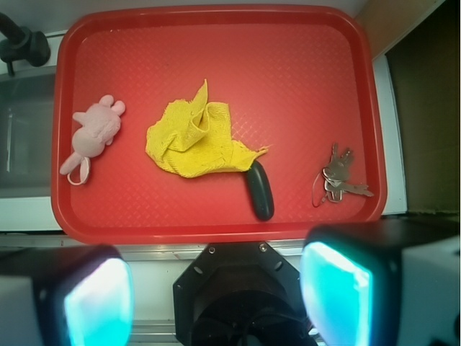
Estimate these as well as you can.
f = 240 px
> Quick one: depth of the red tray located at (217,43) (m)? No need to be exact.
~0.31 meters
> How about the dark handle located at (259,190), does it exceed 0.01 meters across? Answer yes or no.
yes
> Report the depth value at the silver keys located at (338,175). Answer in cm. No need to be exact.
~29 centimeters
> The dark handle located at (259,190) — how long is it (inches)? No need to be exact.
~3 inches
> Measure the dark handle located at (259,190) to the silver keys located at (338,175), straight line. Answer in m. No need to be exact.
~0.10 meters
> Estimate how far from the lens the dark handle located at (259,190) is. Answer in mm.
~283 millimeters
